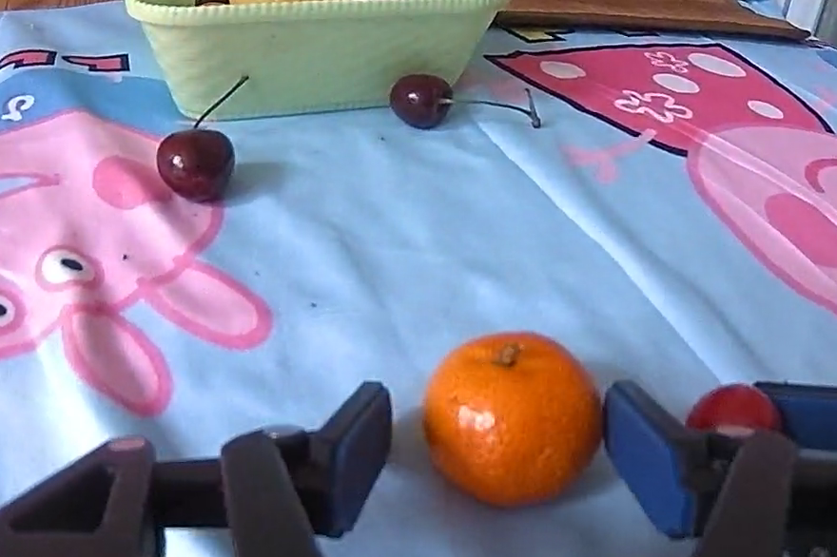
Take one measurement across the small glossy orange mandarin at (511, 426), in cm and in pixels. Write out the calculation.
True size ≈ 3.8 cm
Endpoints: (506, 332), (516, 507)
Size in pixels = √((516 − 506)² + (507 − 332)²) = 175 px
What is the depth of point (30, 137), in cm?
24.4
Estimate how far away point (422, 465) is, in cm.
16.2
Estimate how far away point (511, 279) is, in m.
0.225
